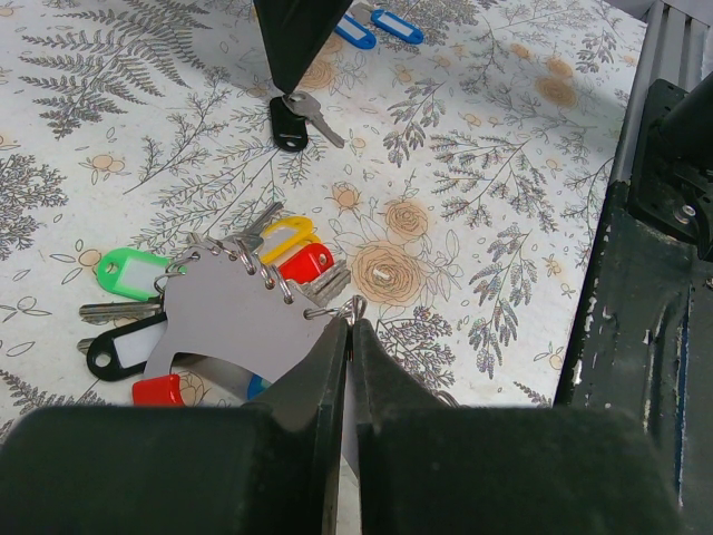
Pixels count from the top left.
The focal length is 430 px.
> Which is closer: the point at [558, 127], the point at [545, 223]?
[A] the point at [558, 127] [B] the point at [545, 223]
B
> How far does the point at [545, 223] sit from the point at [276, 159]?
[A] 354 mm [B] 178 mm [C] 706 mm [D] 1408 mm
B
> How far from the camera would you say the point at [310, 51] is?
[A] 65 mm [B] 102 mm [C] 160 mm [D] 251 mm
D
